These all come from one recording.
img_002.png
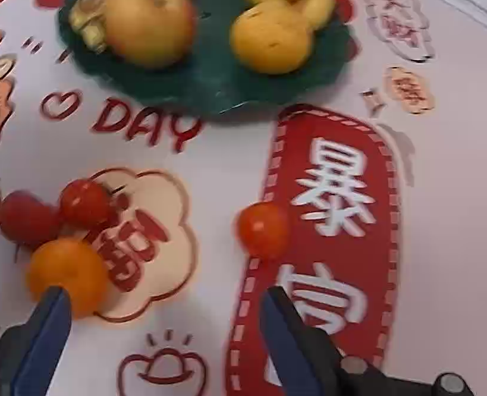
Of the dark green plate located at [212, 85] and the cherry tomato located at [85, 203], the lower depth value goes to the cherry tomato.
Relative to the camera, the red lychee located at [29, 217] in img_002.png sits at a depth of 6.2 in.
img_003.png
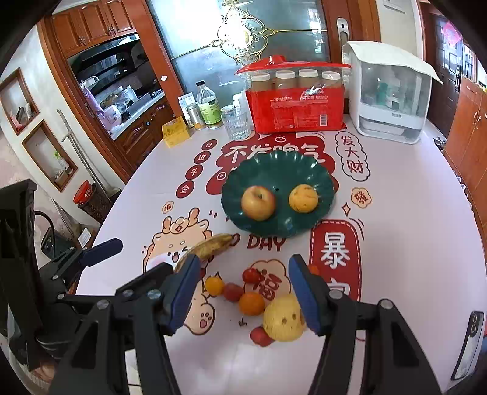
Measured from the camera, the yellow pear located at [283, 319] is 7.6 in away.
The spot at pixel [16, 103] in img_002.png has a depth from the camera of 8.6 in.
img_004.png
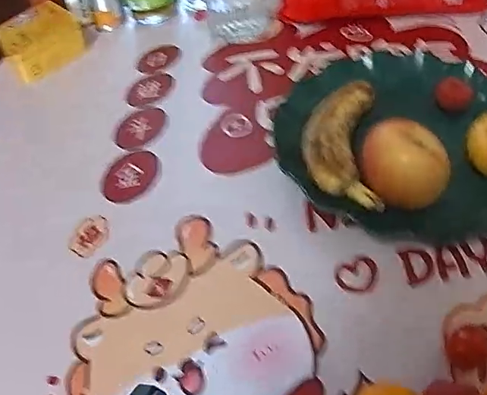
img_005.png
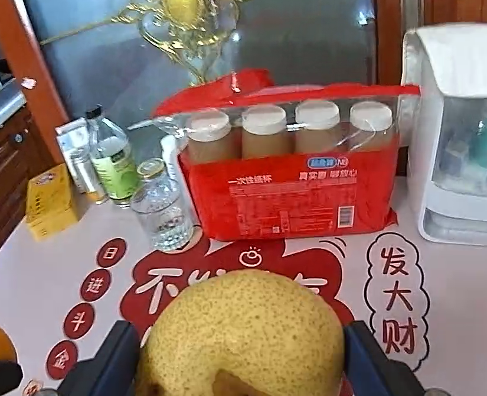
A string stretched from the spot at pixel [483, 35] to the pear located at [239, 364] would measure 16.5 in.
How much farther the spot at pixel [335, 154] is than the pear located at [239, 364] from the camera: 13.1 in.
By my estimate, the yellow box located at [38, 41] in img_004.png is 21.8 in from the camera.
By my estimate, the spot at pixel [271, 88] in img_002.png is 9.5 in from the camera.
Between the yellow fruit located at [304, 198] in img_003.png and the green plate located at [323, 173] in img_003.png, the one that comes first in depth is the yellow fruit.
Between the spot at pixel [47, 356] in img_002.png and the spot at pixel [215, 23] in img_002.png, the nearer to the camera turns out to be the spot at pixel [47, 356] in img_002.png.
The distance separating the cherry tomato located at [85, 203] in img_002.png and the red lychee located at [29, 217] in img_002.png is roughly 1.2 in.
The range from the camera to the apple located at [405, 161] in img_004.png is 11.4 in.
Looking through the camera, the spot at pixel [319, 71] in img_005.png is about 21.6 in away.
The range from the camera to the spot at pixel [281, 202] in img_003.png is 14.8 in.
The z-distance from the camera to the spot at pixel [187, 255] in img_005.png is 21.2 in.
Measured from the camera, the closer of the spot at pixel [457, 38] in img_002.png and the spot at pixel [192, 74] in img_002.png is the spot at pixel [192, 74] in img_002.png.
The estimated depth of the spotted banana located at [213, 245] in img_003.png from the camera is 12.9 in.
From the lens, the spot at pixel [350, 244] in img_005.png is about 19.8 in away.
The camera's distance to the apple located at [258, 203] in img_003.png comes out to 12.9 in.
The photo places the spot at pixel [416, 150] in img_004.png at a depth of 11.5 in.
